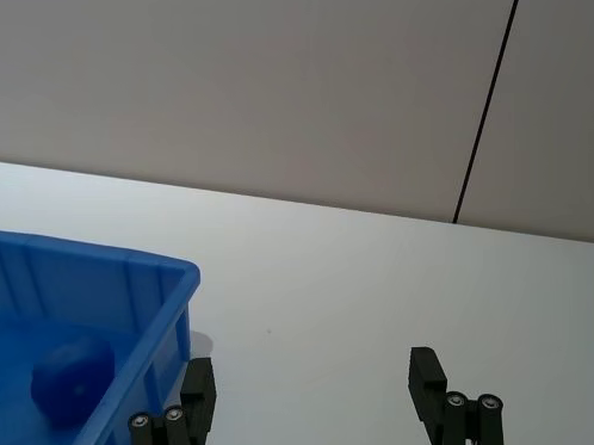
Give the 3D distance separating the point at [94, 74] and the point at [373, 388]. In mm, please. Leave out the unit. 444
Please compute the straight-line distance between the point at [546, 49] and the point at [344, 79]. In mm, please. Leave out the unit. 192
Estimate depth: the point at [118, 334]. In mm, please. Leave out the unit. 349
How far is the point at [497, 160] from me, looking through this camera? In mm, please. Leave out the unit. 507
